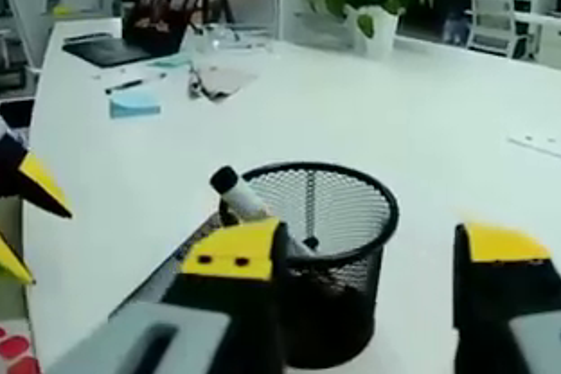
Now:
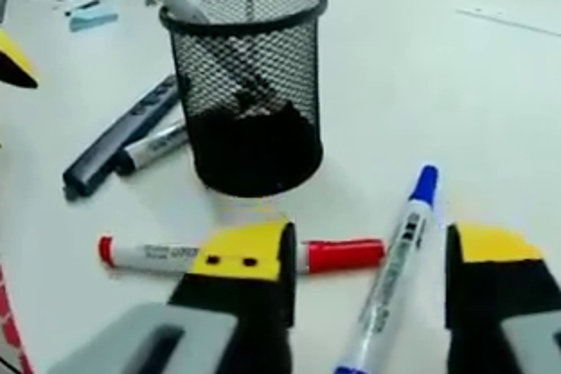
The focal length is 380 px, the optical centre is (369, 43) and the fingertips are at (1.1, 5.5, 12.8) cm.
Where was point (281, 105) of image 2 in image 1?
[338, 290]
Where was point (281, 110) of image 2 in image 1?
[337, 295]
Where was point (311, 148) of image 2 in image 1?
[363, 327]
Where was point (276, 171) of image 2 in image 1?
[321, 346]
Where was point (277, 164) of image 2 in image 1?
[323, 340]
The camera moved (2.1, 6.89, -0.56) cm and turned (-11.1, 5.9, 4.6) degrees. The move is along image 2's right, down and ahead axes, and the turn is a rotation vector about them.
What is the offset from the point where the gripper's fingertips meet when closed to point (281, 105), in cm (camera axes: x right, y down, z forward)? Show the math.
Same point in image 1: (338, 290)
Lens distortion: too large to triangulate
Estimated depth ≈ 17.6 cm
Right of the camera = (x - centre x) * depth / focal length = (281 - 369) * 17.6 / 380 = -4.1 cm
Down from the camera = (y - centre y) * depth / focal length = (105 - 43) * 17.6 / 380 = 2.9 cm
Offset = (right, down, depth) - fingertips = (-4.1, 2.9, 17.6) - (1.1, 5.5, 12.8) = (-5.2, -2.6, 4.8) cm
Between the fingers? no
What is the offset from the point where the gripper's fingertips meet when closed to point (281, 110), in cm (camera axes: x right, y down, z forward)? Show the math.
Same point in image 1: (337, 295)
Lens distortion: too large to triangulate
Estimated depth ≈ 17.7 cm
Right of the camera = (x - centre x) * depth / focal length = (281 - 369) * 17.7 / 380 = -4.1 cm
Down from the camera = (y - centre y) * depth / focal length = (110 - 43) * 17.7 / 380 = 3.1 cm
Offset = (right, down, depth) - fingertips = (-4.1, 3.1, 17.7) - (1.1, 5.5, 12.8) = (-5.2, -2.4, 4.9) cm
Between the fingers? no
